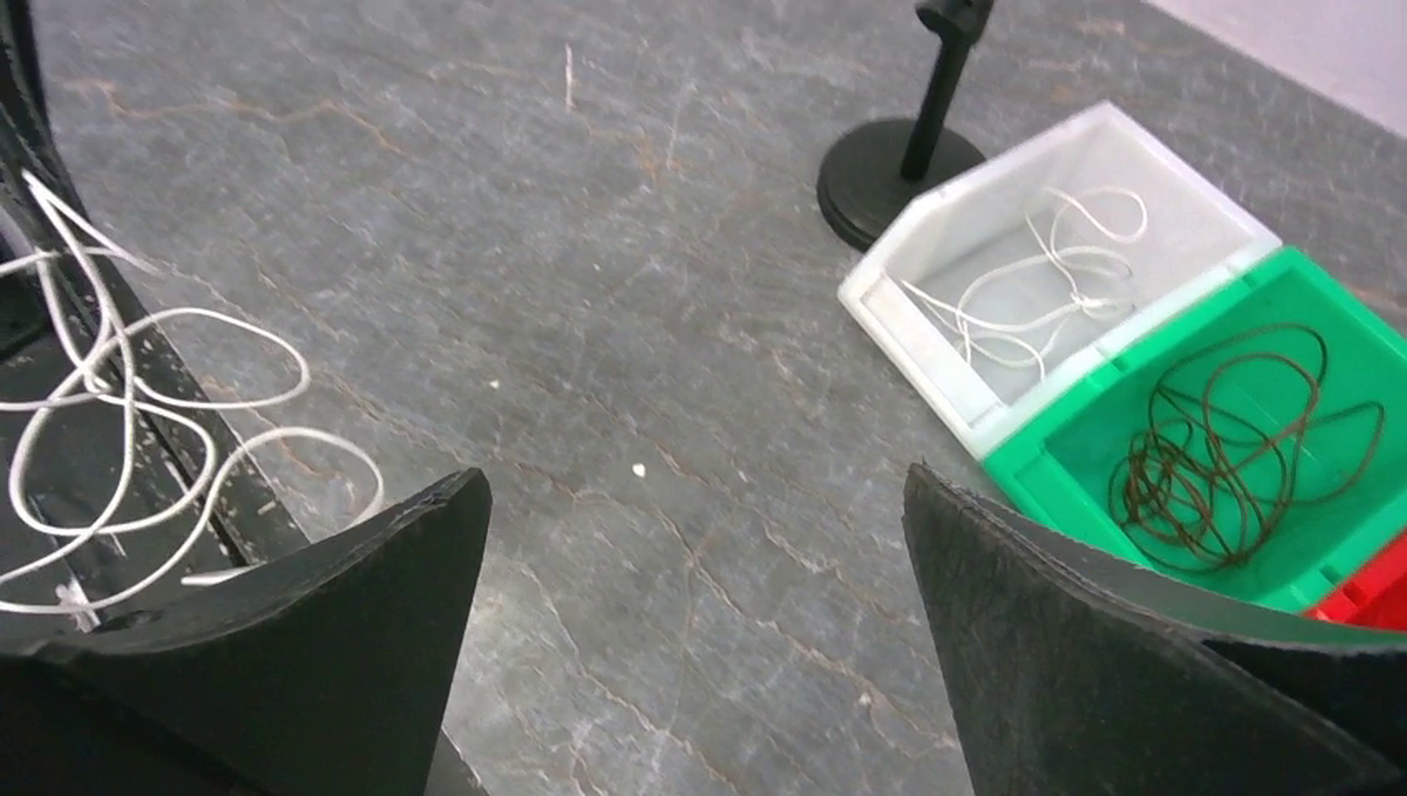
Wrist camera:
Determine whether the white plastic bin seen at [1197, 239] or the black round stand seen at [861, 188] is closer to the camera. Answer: white plastic bin
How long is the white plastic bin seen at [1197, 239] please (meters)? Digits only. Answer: 0.19
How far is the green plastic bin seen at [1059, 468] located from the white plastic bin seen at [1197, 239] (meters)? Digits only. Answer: 0.16
